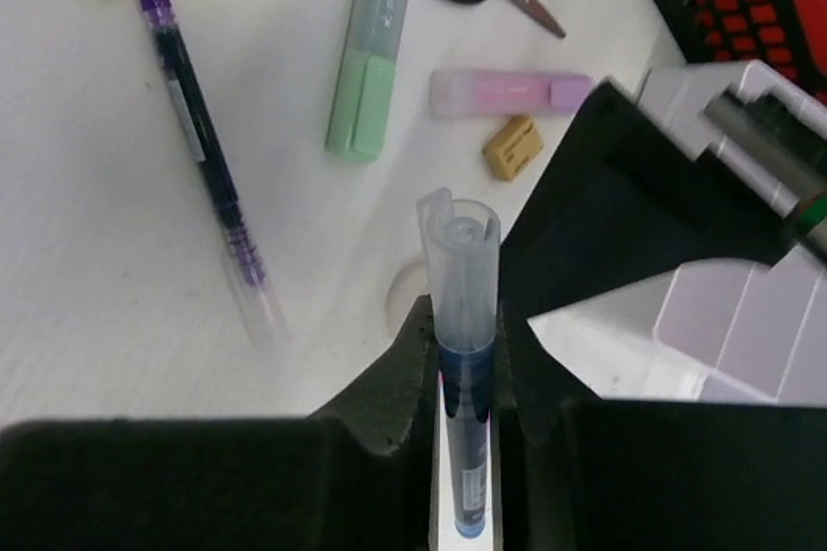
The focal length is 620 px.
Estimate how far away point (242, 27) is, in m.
0.231
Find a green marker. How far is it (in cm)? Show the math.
Location: (361, 108)
Edges: (350, 18), (401, 27)
Apparent span = sqrt((401 - 350)**2 + (27 - 18)**2) = 52 px
Actual span ~ 2.2 cm
Depth = focal length * actual span / apparent span = 620 * 2.2 / 52 = 26.2 cm
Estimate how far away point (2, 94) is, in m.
0.184
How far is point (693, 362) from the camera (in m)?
0.360
